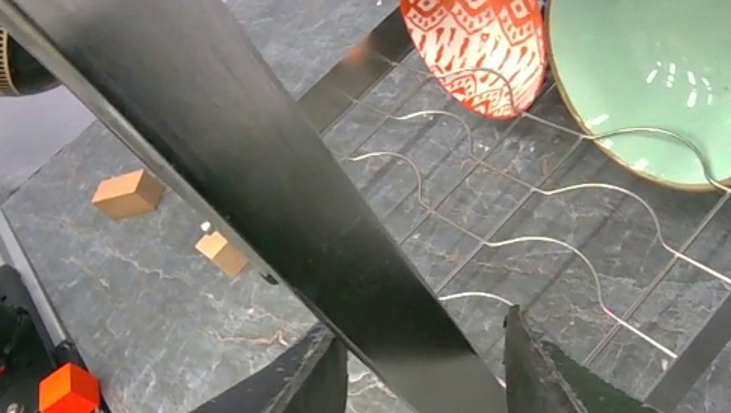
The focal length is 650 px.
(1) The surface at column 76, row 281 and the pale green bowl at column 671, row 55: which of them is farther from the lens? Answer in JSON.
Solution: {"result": "surface at column 76, row 281"}
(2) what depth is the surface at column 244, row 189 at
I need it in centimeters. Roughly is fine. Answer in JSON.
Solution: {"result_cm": 10}
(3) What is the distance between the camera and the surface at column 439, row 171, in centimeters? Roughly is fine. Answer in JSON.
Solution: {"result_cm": 43}
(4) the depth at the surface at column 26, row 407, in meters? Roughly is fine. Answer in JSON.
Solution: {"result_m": 0.46}
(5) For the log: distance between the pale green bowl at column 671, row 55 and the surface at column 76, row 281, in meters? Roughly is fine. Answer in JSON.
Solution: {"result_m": 0.48}
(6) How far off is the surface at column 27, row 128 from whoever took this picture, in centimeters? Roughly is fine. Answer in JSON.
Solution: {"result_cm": 78}
